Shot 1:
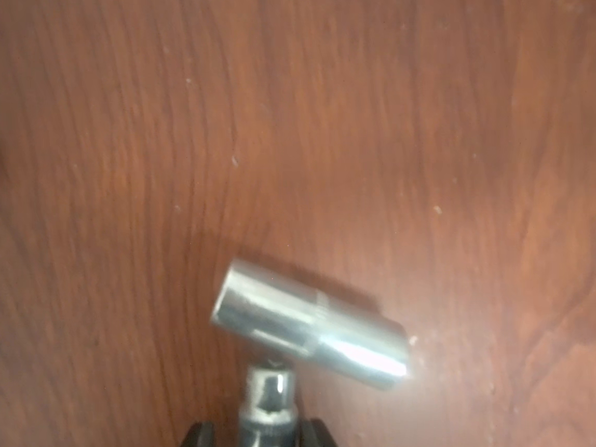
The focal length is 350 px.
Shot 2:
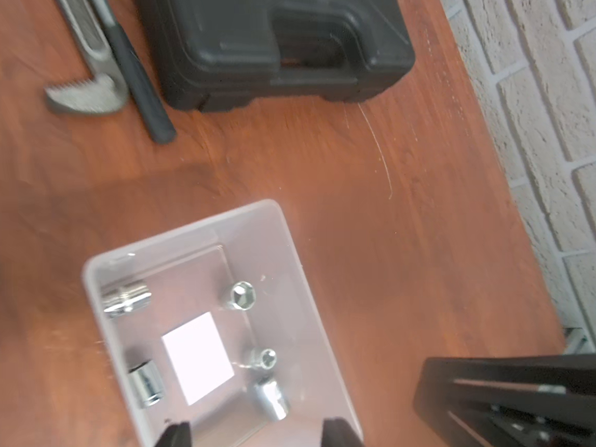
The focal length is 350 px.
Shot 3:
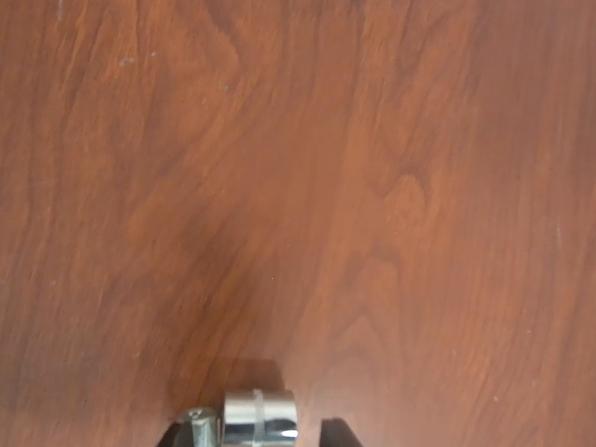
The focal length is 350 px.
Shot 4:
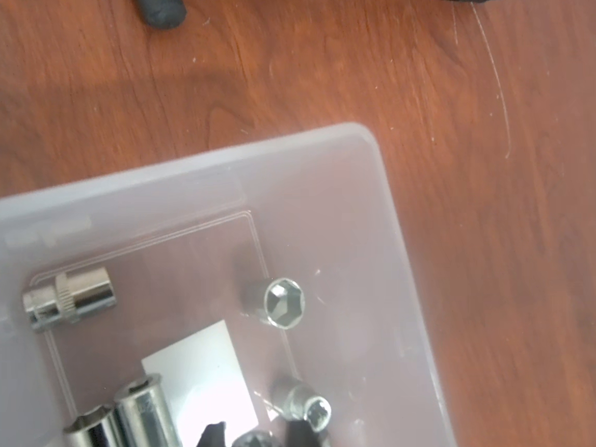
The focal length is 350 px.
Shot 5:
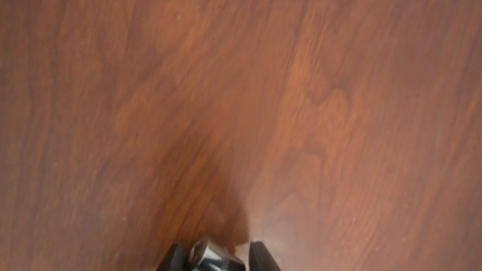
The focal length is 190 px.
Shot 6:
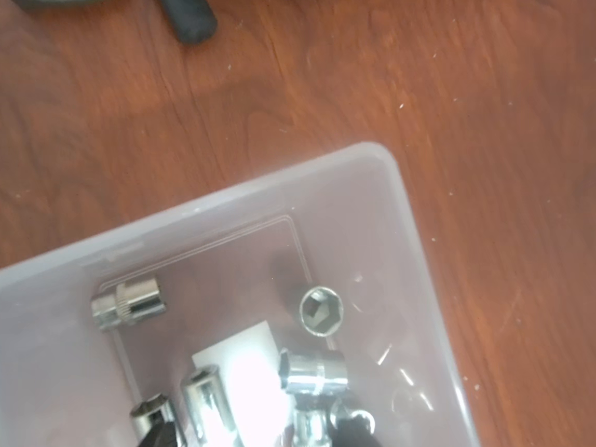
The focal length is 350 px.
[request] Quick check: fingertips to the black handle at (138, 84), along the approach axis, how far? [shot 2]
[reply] 0.199 metres
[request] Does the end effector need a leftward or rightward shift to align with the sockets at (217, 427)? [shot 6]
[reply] Left
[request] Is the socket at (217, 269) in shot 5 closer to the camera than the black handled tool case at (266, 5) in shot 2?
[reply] Yes
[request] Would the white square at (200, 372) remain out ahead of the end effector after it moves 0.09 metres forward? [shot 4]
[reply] No
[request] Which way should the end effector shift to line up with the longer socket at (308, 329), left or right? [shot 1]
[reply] Right
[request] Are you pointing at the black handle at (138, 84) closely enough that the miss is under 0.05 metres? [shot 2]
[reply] No
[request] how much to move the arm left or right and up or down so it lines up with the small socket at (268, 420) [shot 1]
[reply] 0.002 metres right, 0.004 metres up
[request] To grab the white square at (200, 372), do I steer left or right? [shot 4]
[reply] Left
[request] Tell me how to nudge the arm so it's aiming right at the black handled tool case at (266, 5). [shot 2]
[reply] 0.004 metres right, 0.111 metres up
